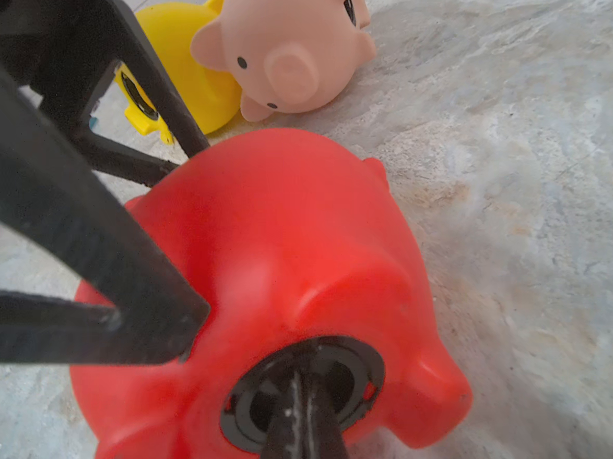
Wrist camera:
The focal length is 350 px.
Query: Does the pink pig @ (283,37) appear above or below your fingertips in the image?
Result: above
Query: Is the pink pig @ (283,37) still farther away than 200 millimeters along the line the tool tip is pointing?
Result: no
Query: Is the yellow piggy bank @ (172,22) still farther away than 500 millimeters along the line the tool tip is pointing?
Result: no
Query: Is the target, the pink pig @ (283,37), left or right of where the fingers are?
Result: left
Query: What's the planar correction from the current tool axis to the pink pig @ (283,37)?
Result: left 13 millimeters, up 69 millimeters
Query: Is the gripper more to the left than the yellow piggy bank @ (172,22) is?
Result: no
